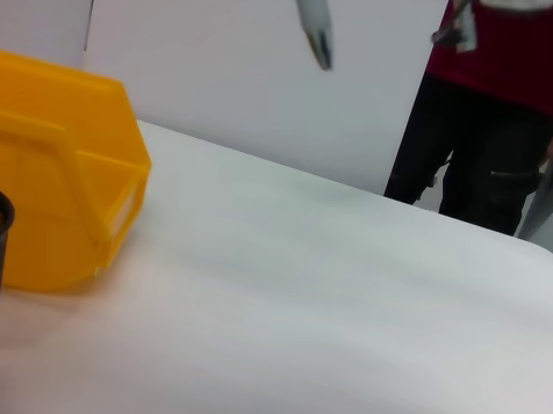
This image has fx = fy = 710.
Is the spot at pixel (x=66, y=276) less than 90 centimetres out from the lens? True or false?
true
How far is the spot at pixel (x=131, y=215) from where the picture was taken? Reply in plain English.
About 53.2 centimetres.
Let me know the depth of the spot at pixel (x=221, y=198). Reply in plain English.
It's 69.4 centimetres away.
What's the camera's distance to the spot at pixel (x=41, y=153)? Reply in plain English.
About 41.4 centimetres from the camera.
